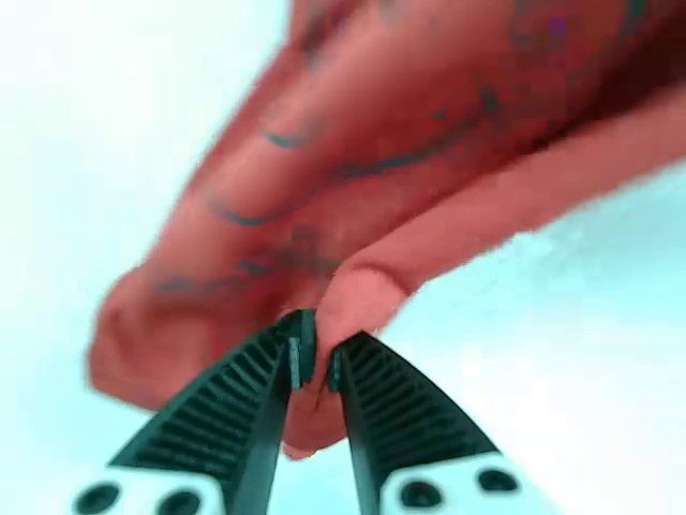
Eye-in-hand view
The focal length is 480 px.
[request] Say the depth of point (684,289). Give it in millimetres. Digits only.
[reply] 174
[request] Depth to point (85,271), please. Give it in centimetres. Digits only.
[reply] 21.7
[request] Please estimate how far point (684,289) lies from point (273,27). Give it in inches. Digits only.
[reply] 6.8
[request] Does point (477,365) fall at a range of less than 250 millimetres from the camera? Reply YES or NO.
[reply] YES
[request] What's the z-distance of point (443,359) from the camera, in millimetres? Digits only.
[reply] 198
